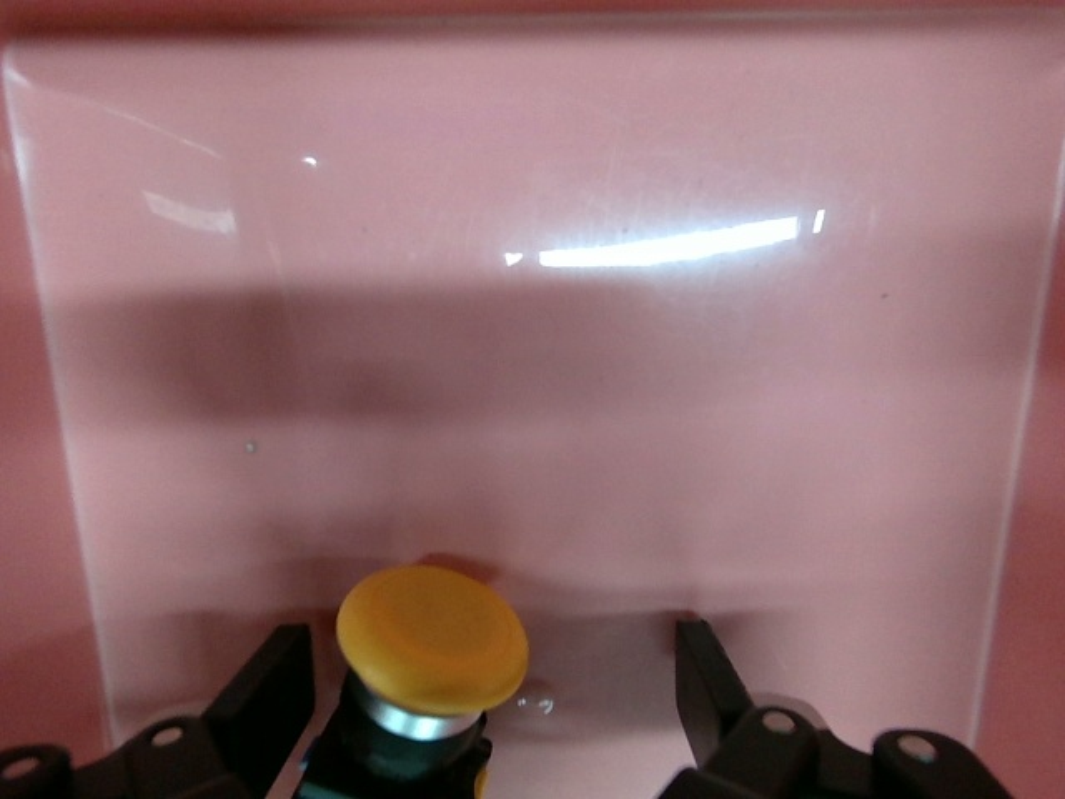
The orange cap at pixel (435, 641) — how wide is it in reality? Close to 40 mm.
